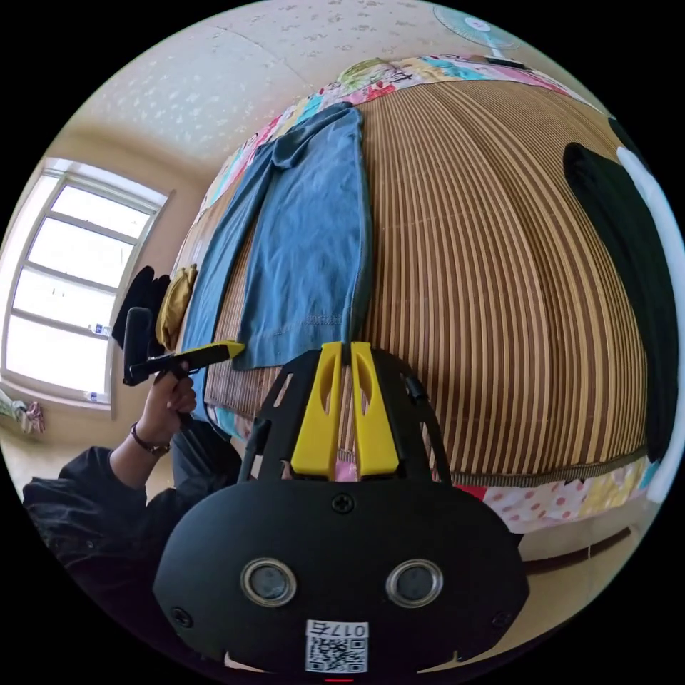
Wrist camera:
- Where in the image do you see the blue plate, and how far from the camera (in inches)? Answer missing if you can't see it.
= missing
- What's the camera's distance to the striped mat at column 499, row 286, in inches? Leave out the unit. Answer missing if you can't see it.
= 4.4
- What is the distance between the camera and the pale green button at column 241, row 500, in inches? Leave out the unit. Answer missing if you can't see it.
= missing
